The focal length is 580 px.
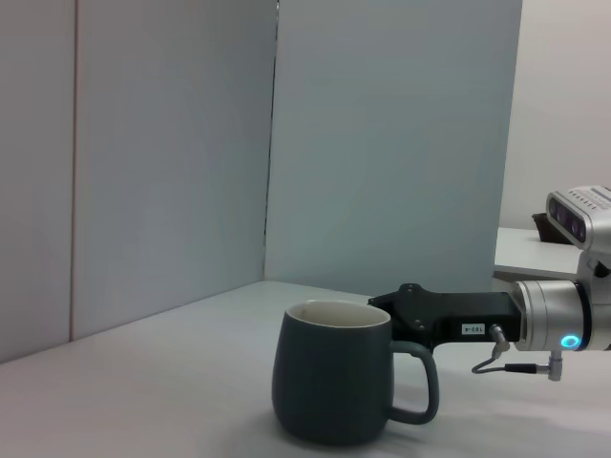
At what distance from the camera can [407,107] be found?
3.249ft

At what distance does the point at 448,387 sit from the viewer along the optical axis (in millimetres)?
536

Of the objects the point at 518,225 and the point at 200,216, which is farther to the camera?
the point at 518,225

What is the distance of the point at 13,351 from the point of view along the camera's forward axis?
0.55 meters

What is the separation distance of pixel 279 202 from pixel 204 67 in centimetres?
29.7

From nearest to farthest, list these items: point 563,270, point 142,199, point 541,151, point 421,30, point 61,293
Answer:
point 61,293
point 142,199
point 421,30
point 563,270
point 541,151

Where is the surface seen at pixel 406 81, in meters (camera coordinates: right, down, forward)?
(0.180, -0.253, 0.985)

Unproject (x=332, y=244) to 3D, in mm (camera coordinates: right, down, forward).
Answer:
(58, 23, 1009)

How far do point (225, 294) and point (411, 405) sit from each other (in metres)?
0.43

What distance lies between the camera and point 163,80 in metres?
0.69

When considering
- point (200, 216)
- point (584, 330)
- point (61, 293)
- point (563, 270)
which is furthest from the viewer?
point (563, 270)

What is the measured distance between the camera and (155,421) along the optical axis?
439mm

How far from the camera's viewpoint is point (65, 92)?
1.860ft

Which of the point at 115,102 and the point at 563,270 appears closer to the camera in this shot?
the point at 115,102

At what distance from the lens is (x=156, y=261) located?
2.367 feet

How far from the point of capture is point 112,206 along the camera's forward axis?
64.0cm

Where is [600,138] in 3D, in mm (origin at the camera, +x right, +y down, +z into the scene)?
(1213, -375, 2369)

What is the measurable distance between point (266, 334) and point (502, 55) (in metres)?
0.65

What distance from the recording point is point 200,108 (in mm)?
766

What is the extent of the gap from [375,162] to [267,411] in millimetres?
614

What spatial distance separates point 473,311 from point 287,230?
0.56 m

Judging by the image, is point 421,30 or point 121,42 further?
point 421,30

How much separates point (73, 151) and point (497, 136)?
0.72 m
